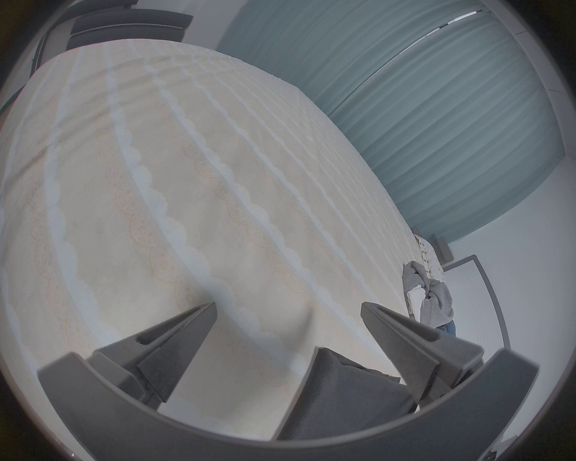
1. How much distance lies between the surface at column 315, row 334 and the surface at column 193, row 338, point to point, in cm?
Estimated: 11.1 cm.
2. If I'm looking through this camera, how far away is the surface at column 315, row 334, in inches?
The camera is 5.2 in from the surface at column 315, row 334.
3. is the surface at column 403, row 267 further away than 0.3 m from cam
Yes
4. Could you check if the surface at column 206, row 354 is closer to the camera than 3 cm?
No
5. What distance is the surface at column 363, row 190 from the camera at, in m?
Approximately 0.478 m.
